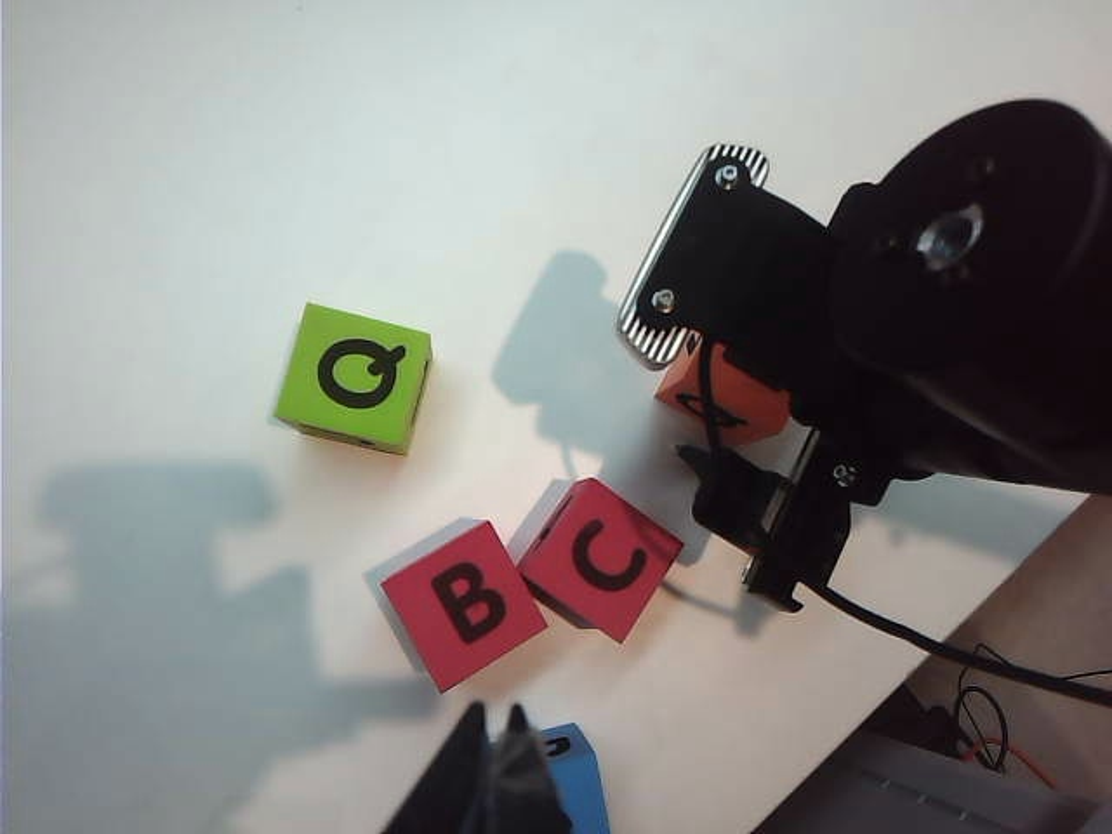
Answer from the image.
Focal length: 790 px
The cube at (353, 386) is how far from the camera?
A: 492 millimetres
B: 1121 millimetres
C: 326 millimetres
D: 743 millimetres
C
I'd like the distance from the camera to the red block at (464, 607).
A: 153 millimetres
B: 321 millimetres
B
What depth would a depth sensor at the camera report for the blue block at (574, 763)?
A: 731 millimetres
B: 482 millimetres
C: 318 millimetres
D: 1109 millimetres
C
Give your best guess for how wide the red block at (464, 607) is.
A: 49 millimetres
B: 91 millimetres
A
Hey, how wide's the cube at (353, 386)?
A: 54 millimetres
B: 95 millimetres
A
